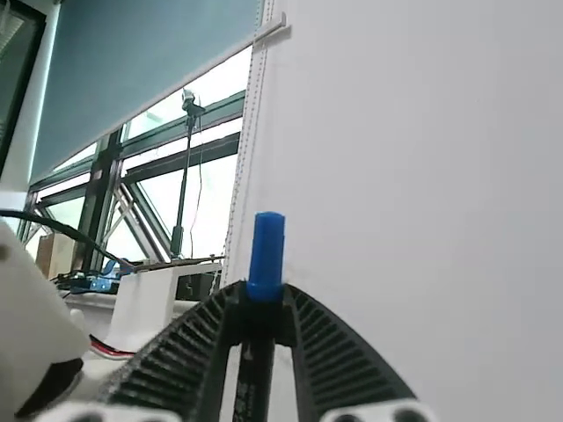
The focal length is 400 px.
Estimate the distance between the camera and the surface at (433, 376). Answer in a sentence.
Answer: The z-distance from the camera to the surface at (433, 376) is 43.6 centimetres.
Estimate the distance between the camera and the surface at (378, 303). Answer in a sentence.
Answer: The z-distance from the camera to the surface at (378, 303) is 49.9 centimetres.
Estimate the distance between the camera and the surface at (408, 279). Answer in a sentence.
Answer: The z-distance from the camera to the surface at (408, 279) is 48.2 centimetres.
